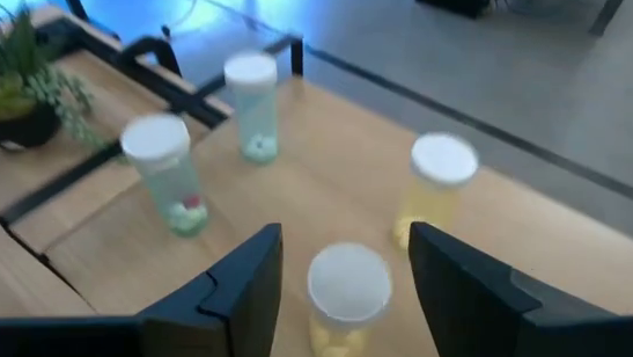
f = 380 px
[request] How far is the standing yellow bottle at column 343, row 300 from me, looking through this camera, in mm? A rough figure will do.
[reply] Around 112 millimetres
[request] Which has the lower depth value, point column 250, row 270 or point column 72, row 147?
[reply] Point column 250, row 270
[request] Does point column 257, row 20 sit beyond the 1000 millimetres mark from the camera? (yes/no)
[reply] Yes
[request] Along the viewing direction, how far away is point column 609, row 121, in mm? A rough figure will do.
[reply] Around 1843 millimetres
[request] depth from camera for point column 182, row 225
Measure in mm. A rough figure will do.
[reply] Around 191 millimetres
